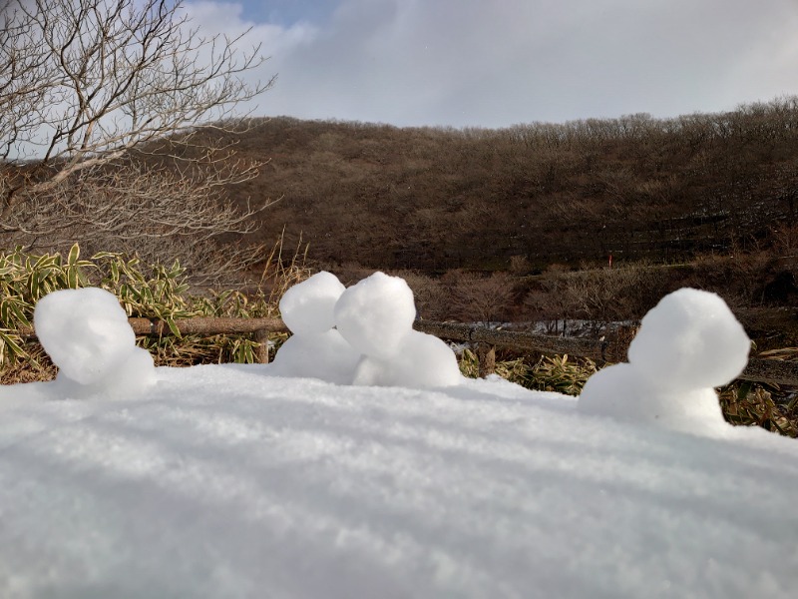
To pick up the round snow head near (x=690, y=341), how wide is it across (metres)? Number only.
0.085
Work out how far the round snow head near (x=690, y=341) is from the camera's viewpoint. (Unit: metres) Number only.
0.480
